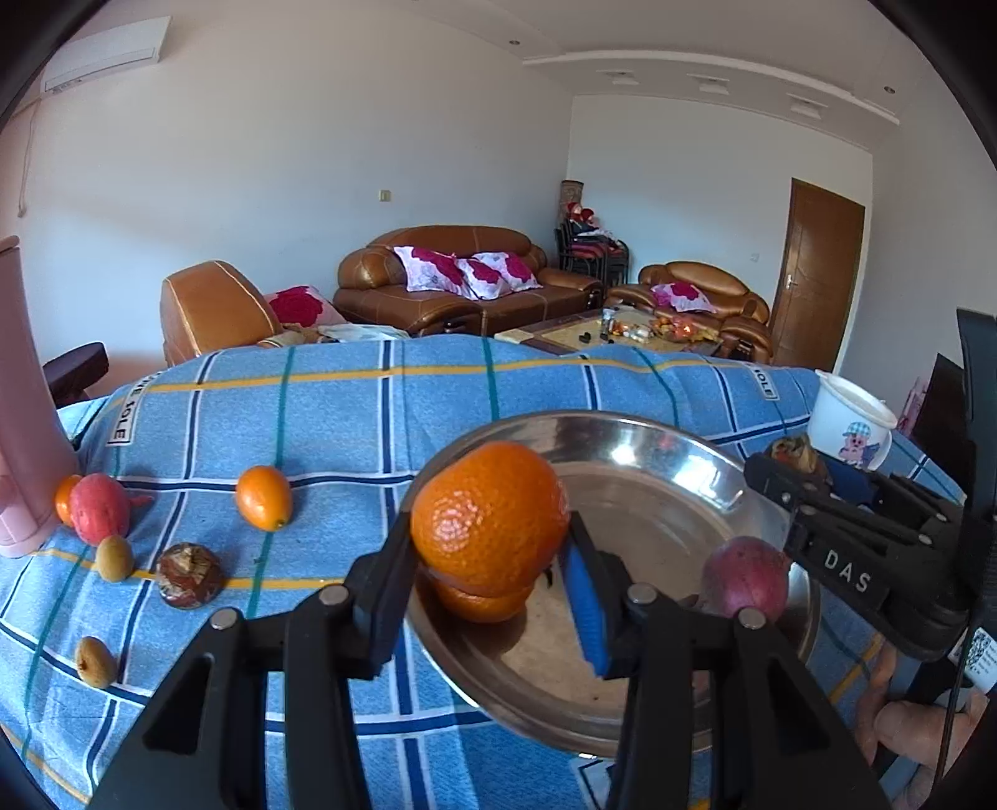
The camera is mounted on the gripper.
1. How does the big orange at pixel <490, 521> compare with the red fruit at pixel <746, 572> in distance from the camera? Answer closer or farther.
Closer
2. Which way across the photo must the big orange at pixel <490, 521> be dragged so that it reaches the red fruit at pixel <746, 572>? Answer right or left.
Right
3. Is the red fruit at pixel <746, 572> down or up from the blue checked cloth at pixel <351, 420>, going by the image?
Down
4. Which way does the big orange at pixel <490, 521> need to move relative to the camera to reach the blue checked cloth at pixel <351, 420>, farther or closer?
Farther
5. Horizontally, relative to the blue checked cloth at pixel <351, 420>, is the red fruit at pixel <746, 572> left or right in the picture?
Right
